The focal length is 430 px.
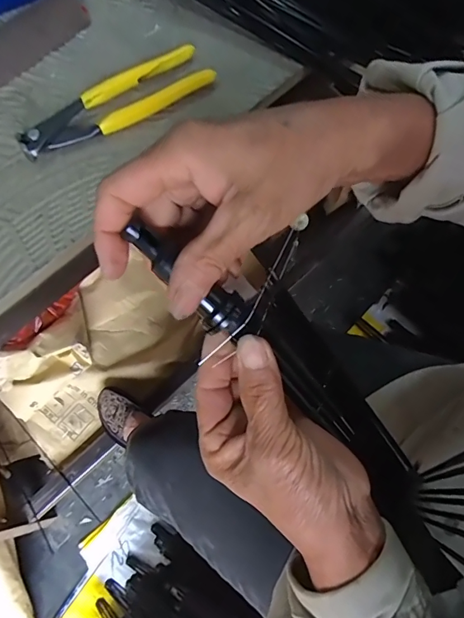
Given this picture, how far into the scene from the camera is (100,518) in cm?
99.1

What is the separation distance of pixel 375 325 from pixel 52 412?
0.80m

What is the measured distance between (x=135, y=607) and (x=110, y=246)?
854mm

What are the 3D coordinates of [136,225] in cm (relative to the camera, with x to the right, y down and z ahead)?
(-4.5, -3.9, 20.1)

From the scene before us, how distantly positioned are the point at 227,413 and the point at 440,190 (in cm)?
16.8

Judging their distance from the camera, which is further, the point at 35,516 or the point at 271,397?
the point at 35,516

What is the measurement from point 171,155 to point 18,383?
0.85 m

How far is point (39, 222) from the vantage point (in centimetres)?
32.6

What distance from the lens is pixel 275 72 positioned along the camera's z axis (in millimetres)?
367

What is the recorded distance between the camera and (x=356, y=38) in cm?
36.4

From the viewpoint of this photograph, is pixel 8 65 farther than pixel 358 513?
Yes

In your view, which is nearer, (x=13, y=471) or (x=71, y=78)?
(x=71, y=78)

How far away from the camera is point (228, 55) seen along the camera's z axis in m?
0.38

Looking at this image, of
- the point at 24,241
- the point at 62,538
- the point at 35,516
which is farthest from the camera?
the point at 62,538

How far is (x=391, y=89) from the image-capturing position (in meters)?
0.23

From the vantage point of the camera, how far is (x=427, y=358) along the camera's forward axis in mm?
475

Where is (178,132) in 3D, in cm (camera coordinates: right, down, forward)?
(-2.2, -7.2, 17.6)

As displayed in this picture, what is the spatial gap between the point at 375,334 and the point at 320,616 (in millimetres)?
936

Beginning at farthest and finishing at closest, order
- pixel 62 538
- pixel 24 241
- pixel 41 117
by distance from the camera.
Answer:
pixel 62 538 → pixel 41 117 → pixel 24 241

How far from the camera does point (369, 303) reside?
116.1cm

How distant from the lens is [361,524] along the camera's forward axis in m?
0.21

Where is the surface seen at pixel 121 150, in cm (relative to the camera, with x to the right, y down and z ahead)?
(-9.0, -12.9, 35.1)

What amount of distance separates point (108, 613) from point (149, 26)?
1038 millimetres
